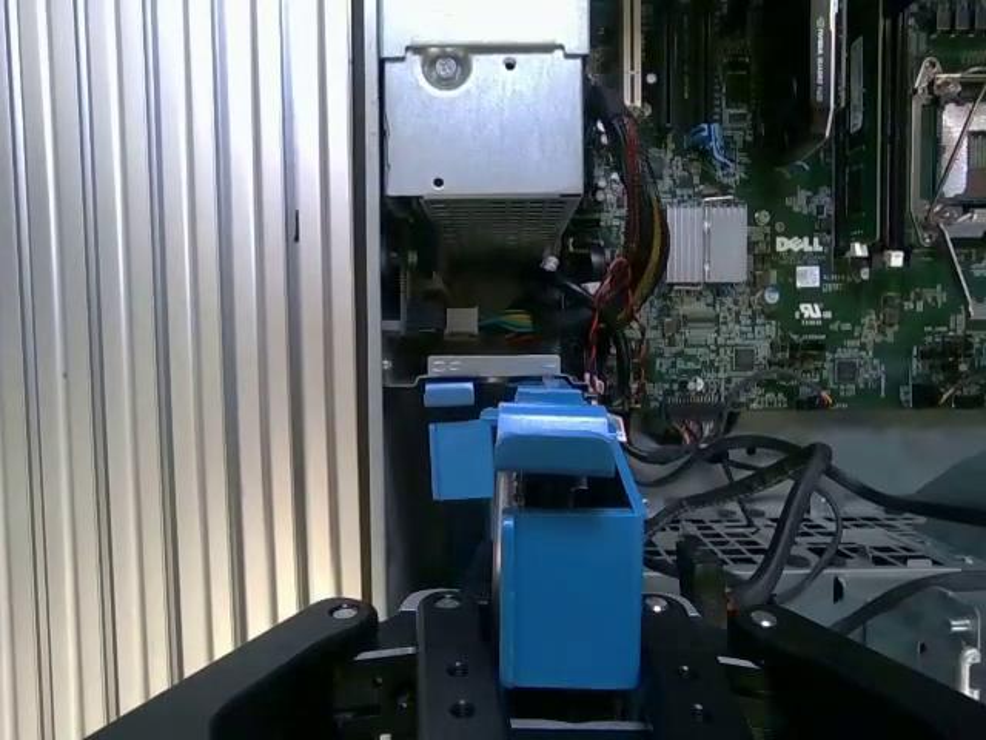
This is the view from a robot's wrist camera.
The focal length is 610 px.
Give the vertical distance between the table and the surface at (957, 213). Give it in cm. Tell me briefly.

It's 2.3 cm up.

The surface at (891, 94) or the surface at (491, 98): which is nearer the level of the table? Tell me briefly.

The surface at (891, 94) is lower.

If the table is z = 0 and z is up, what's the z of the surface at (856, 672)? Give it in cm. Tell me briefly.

It's 26.6 cm up.

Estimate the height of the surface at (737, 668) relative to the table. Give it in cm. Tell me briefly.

Its height is 25.7 cm.

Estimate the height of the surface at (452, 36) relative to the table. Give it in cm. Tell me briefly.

Its height is 16.0 cm.

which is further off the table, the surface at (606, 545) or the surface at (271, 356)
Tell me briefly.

It's the surface at (606, 545).

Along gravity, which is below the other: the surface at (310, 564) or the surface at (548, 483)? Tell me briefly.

It's the surface at (310, 564).

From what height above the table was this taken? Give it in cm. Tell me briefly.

It's 35.0 cm up.

